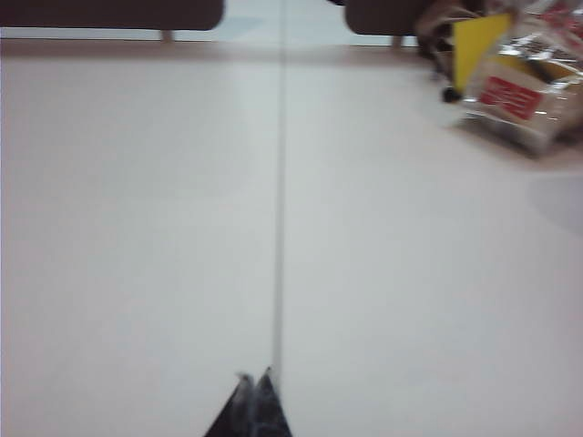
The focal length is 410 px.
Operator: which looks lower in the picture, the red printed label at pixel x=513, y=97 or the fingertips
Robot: the fingertips
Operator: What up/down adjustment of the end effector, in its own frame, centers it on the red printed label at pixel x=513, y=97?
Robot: 37 mm down
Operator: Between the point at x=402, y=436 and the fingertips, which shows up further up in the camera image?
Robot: the fingertips
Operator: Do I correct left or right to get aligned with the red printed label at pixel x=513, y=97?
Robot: right
